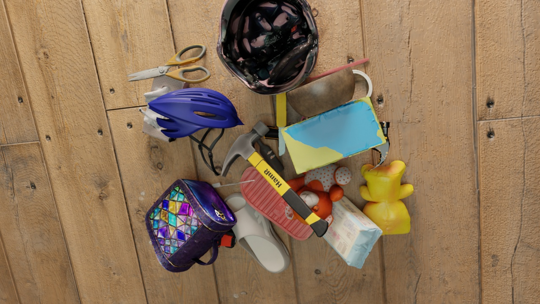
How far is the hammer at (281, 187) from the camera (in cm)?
94.0
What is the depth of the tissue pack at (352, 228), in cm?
98.5
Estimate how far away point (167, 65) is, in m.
1.01
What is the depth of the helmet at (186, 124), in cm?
98.9
